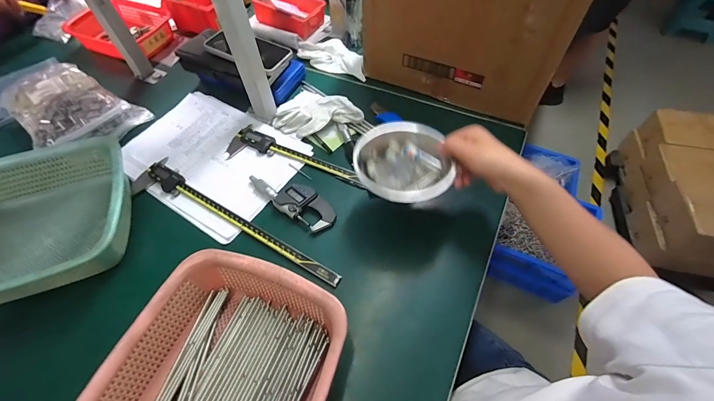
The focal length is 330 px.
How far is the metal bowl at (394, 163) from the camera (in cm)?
42.3
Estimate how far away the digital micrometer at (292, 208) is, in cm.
51.2
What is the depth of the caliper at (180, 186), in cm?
49.2
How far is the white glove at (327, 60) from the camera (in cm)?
71.0
